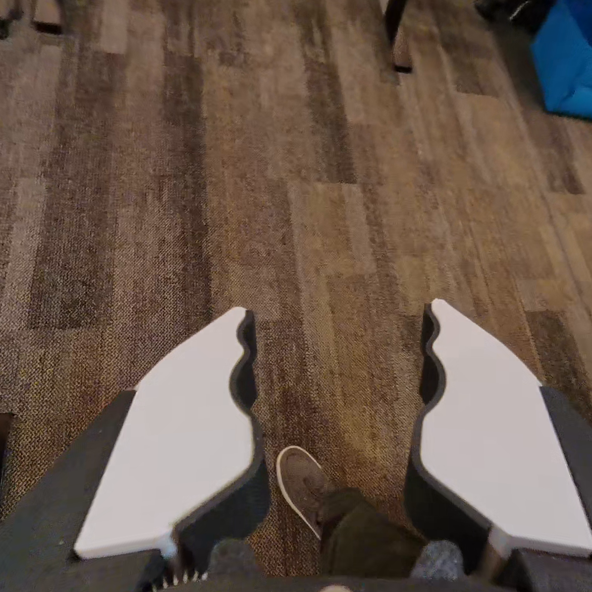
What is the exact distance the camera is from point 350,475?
1001 millimetres

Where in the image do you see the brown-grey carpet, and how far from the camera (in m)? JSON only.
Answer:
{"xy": [225, 165], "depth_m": 1.396}

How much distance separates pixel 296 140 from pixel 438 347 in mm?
1488

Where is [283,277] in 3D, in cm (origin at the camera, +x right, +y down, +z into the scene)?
(-3.0, -4.9, 123.8)

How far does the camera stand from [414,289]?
127.4 centimetres

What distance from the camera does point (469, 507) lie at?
0.198 ft

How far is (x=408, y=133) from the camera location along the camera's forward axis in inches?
62.13

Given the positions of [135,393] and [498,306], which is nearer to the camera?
[135,393]

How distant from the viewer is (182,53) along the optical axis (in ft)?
5.212

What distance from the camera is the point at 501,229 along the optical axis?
1431mm

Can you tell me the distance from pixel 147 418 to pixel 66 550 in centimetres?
2.7

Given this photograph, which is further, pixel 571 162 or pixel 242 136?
pixel 571 162

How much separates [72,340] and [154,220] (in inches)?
16.01

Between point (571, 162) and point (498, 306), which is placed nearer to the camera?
point (498, 306)

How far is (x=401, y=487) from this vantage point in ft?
3.278

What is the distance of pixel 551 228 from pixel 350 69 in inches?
39.28

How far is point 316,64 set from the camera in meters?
1.669

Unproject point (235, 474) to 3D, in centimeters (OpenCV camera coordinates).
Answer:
(-1.0, 3.2, 7.0)

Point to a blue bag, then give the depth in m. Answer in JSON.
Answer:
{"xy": [589, 55], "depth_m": 1.538}
